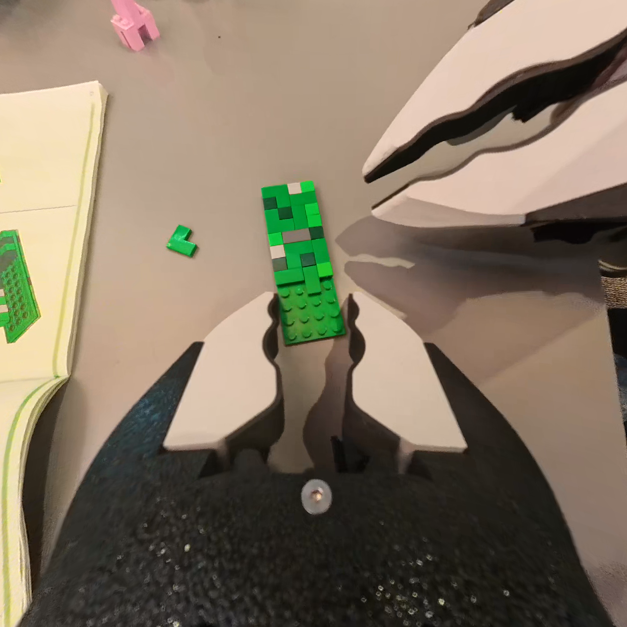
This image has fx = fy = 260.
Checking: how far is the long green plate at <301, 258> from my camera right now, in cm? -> Somewhere near 14.7 cm.
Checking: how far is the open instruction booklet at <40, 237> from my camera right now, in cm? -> Somewhere near 15.5 cm.
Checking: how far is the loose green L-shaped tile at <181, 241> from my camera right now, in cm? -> Somewhere near 15.4 cm.
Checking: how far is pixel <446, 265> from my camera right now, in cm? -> Somewhere near 15.3 cm.
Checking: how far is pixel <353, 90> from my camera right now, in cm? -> Somewhere near 18.9 cm.
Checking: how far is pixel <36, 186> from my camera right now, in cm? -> Somewhere near 16.4 cm.
